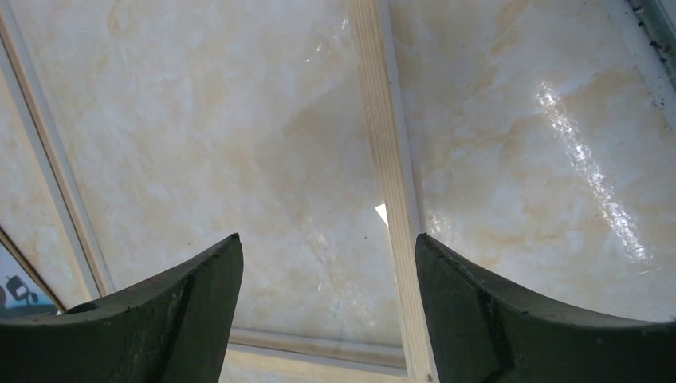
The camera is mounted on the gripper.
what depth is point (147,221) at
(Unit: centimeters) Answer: 29.6 cm.
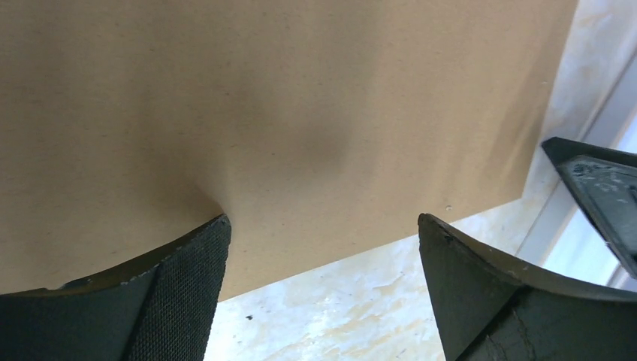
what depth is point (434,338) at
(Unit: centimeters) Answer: 31.0 cm.
